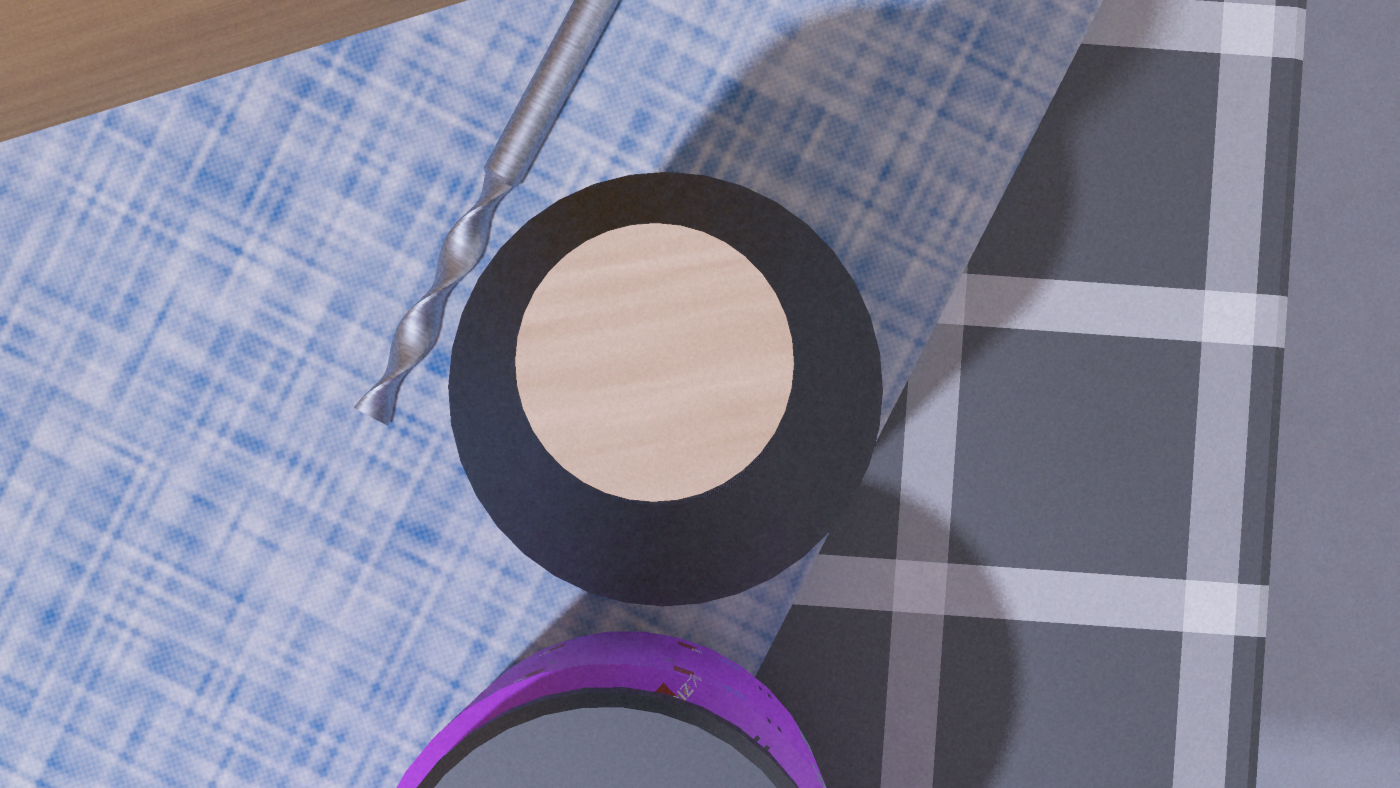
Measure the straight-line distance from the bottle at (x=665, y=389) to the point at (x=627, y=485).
1.1 cm

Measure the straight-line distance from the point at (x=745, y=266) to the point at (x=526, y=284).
7.7 cm

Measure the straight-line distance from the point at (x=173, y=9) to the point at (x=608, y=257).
18.4 cm

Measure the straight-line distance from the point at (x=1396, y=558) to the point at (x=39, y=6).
113.3 cm

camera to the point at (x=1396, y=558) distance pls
149.6 cm

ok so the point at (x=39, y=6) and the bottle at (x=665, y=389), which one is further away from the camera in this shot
The point at (x=39, y=6)

